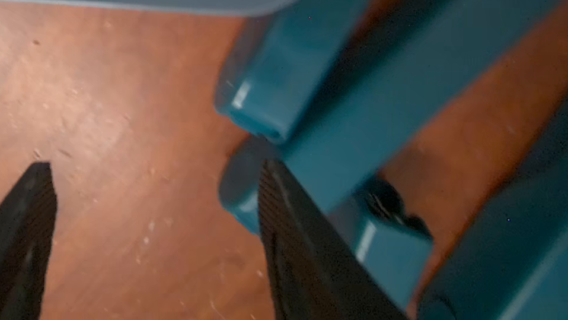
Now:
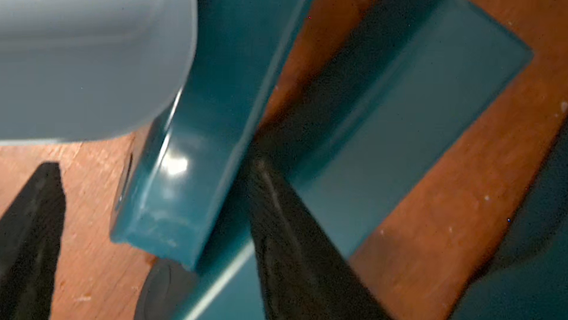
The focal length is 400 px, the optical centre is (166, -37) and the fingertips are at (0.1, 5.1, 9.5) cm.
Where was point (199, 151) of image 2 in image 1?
[293, 57]
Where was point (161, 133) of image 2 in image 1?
[263, 40]
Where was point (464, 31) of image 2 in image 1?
out of view
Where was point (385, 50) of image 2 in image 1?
out of view
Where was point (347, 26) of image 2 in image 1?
out of view
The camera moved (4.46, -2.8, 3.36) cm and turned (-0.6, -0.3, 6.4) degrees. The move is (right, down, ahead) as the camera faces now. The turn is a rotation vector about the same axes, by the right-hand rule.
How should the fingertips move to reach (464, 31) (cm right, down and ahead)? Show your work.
In image 1: out of view, so can't triangulate
Depth ~ 9.9 cm
Right of the camera = (x - centre x) * depth / focal length = (464 - 166) * 9.9 / 400 = 7.4 cm
Down from the camera = (y - centre y) * depth / focal length = (31 - (-37)) * 9.9 / 400 = 1.7 cm
Offset = (right, down, depth) - fingertips = (7.4, 1.7, 9.9) - (0.1, 5.1, 9.5) = (7.3, -3.4, 0.4) cm
Would closing now pinch that exact spot? no
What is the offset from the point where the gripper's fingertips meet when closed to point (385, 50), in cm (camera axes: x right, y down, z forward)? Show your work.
In image 1: out of view, so can't triangulate
Depth ~ 10.8 cm
Right of the camera = (x - centre x) * depth / focal length = (385 - 166) * 10.8 / 400 = 5.9 cm
Down from the camera = (y - centre y) * depth / focal length = (50 - (-37)) * 10.8 / 400 = 2.3 cm
Offset = (right, down, depth) - fingertips = (5.9, 2.3, 10.8) - (0.1, 5.1, 9.5) = (5.8, -2.8, 1.3) cm
Would closing now pinch that exact spot? no
